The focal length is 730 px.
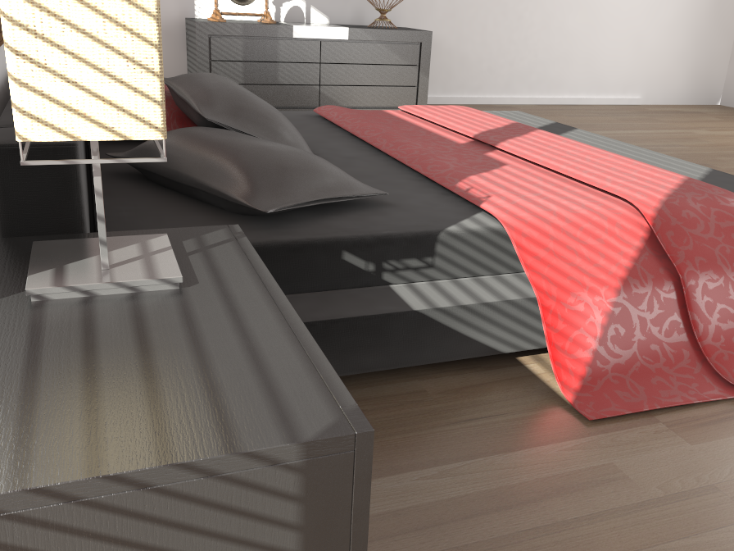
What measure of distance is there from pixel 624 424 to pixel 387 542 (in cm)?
64

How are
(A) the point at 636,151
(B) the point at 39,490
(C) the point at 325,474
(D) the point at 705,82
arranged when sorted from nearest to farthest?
(B) the point at 39,490
(C) the point at 325,474
(A) the point at 636,151
(D) the point at 705,82

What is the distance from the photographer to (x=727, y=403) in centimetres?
164

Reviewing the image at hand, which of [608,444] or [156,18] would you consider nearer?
[156,18]

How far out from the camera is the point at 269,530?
28.4 inches

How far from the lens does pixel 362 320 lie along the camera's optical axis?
155 cm

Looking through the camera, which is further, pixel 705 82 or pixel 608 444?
pixel 705 82

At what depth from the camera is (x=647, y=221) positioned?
6.27 ft

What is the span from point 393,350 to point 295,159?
1.79 feet

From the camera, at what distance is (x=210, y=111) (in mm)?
2102

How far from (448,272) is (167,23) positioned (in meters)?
4.19

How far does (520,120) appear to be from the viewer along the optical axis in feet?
11.4

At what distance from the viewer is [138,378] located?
2.61 ft

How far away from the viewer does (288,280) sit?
1636 mm

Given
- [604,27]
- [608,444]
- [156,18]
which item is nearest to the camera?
[156,18]

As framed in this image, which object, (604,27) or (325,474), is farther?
(604,27)

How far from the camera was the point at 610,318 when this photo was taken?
1715 mm

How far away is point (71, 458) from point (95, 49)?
1.66 feet

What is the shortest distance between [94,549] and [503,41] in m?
6.09

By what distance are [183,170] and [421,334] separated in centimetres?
74

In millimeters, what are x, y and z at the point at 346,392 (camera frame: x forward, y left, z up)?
(787, 22, -126)

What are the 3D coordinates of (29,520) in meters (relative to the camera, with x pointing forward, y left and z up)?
(0.63, 0.29, -0.21)

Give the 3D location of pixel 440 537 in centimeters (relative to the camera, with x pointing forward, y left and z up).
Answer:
(119, -12, -43)
